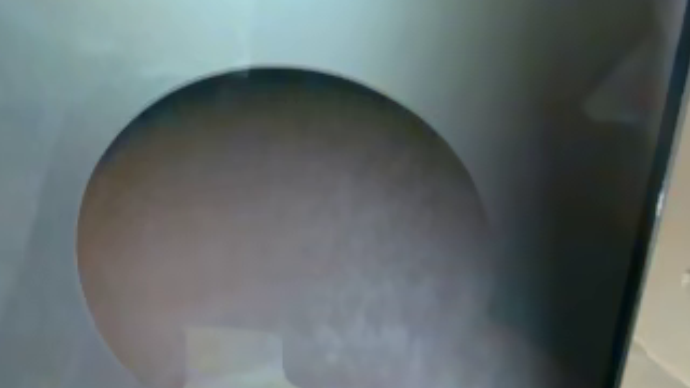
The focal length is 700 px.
the spot at pixel (531,307) camera distance - 80 millimeters
distance from the spot at pixel (156,384) to the spot at pixel (182,67) - 39 millimeters
depth to the spot at pixel (665,156) - 74 millimeters
measured depth of the spot at pixel (182,67) - 71 millimeters
the spot at pixel (156,384) depth estimate - 84 millimeters
